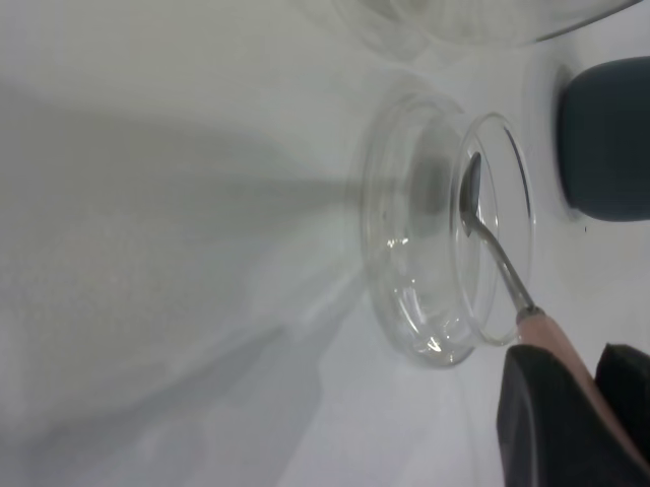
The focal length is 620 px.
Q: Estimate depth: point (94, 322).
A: 10.7 centimetres
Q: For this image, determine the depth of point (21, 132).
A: 9.7 centimetres
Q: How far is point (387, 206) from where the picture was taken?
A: 19.1 centimetres
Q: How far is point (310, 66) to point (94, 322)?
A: 8.8 centimetres
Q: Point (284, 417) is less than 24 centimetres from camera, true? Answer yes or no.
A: Yes
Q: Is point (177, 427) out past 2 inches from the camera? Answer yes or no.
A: Yes
